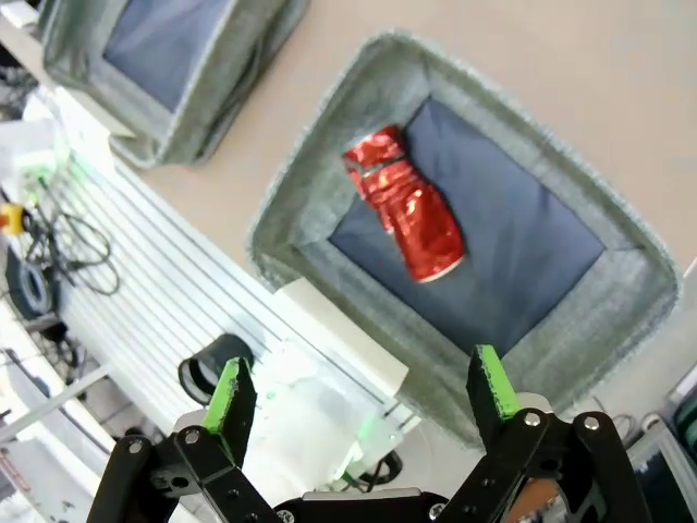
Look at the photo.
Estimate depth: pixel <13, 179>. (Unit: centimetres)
roughly 60.4 centimetres

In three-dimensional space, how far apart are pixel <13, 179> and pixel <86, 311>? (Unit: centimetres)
roughly 33.6 centimetres

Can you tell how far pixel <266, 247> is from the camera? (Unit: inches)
roughly 13.4 inches

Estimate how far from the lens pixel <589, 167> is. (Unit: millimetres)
roughly 207 millimetres

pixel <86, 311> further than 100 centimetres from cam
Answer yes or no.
no

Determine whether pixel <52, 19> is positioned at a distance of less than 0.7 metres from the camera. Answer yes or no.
yes

